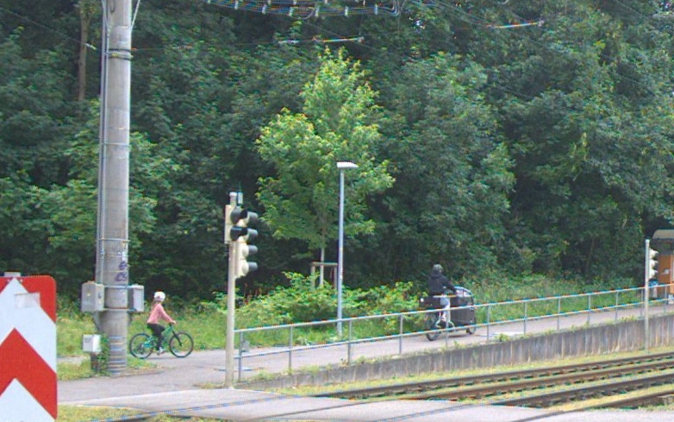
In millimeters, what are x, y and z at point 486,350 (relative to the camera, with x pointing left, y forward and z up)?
(-3493, 32662, -3130)

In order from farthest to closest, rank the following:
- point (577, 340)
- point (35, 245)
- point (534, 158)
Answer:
1. point (534, 158)
2. point (35, 245)
3. point (577, 340)

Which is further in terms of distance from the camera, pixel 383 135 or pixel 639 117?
pixel 639 117

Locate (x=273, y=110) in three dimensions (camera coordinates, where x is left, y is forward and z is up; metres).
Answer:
(1.74, 40.14, 2.67)

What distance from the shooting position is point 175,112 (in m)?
41.6

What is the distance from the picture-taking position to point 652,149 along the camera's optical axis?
4844cm

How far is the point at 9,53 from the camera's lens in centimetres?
3992

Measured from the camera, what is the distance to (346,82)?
37830 mm

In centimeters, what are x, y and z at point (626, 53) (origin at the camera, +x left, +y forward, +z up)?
(-1002, 4811, 525)

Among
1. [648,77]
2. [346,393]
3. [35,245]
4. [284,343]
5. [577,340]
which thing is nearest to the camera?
[346,393]

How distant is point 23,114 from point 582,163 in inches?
727

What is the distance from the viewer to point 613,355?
122ft

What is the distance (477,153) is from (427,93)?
13.6ft

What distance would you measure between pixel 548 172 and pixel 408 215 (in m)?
6.64

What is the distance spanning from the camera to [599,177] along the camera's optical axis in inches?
1876

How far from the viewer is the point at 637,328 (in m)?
40.6

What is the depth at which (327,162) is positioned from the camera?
3612cm

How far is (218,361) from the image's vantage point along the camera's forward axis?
28713 millimetres

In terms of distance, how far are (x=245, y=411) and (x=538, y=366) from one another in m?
15.2

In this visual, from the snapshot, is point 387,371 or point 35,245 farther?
point 35,245

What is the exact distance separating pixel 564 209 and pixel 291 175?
12955mm

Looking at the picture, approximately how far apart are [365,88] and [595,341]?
34.8 feet

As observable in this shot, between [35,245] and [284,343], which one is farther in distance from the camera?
[35,245]
